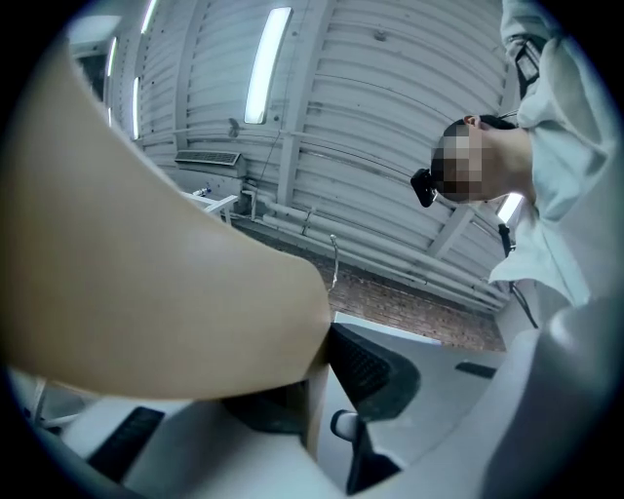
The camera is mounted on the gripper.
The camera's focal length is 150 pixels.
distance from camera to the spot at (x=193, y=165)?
around 153.0 centimetres
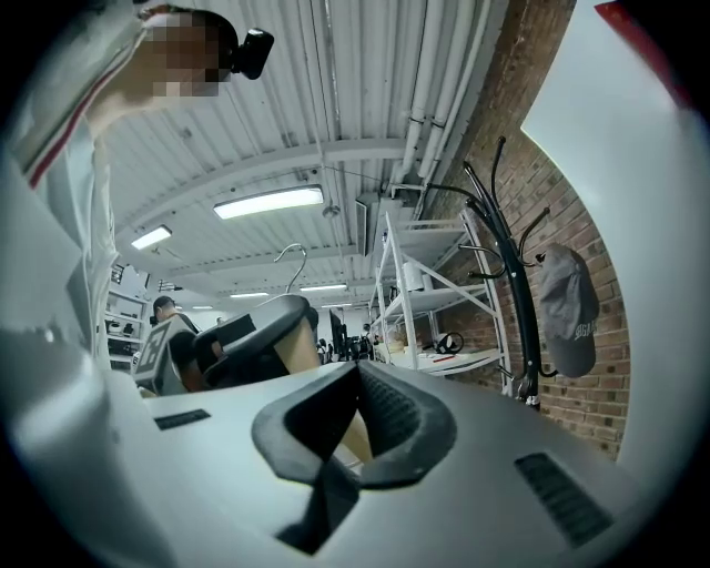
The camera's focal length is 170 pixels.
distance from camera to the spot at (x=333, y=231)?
around 268.4 centimetres
